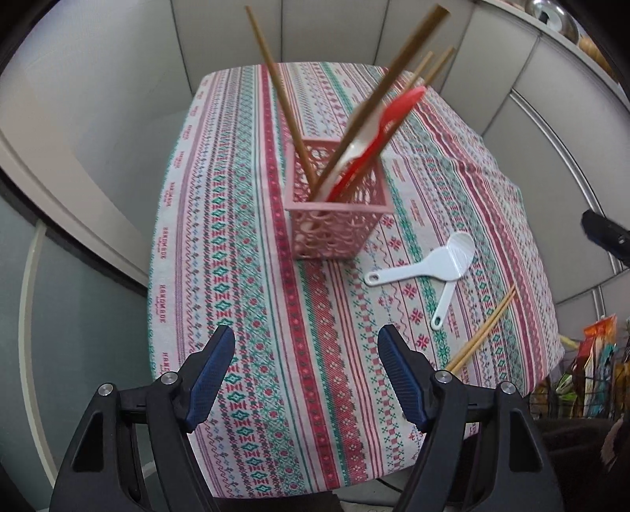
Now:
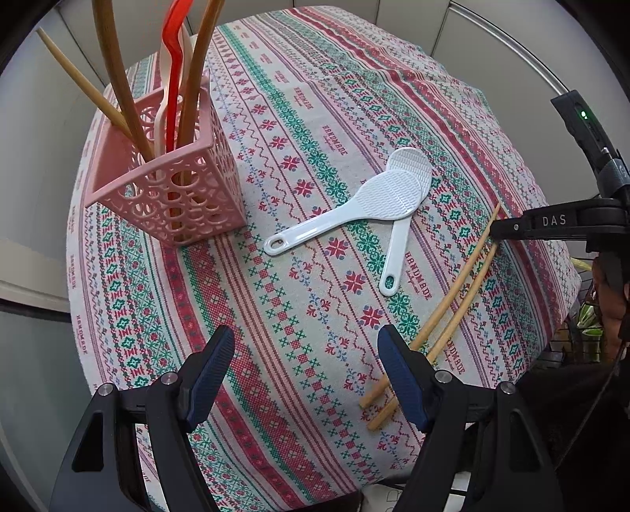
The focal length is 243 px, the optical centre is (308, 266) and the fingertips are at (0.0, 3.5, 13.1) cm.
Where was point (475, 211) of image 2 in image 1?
[496, 285]
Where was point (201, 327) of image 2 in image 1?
[305, 325]
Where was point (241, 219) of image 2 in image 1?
[353, 254]
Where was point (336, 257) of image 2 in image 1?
[408, 297]
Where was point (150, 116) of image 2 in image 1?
[315, 154]
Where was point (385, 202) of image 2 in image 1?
[443, 267]
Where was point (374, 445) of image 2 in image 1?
[407, 435]
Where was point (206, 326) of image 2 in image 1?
[310, 325]
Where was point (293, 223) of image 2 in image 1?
[385, 267]
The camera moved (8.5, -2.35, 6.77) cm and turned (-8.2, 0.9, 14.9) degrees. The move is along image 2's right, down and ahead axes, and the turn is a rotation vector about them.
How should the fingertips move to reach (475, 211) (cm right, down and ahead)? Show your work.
Same point in image 1: (496, 285)
Lens distortion: too large to triangulate
Estimated depth ≈ 19.3 cm
Right of the camera ≈ 16.5 cm
Down from the camera ≈ -5.4 cm
From the fingertips = (right, down, depth) - fingertips = (16.5, -5.4, 19.3) - (0.0, 3.5, 13.1) = (16.5, -8.9, 6.2) cm
Is that point where the fingertips would close? no
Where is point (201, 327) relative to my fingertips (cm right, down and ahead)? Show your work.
Same point in image 1: (305, 325)
Lens distortion: too large to triangulate
Estimated depth ≈ 16.6 cm
Right of the camera ≈ -8.0 cm
Down from the camera ≈ 4.6 cm
From the fingertips = (right, down, depth) - fingertips = (-8.0, 4.6, 16.6) - (0.0, 3.5, 13.1) = (-8.0, 1.1, 3.5) cm
Is that point where the fingertips would close? no
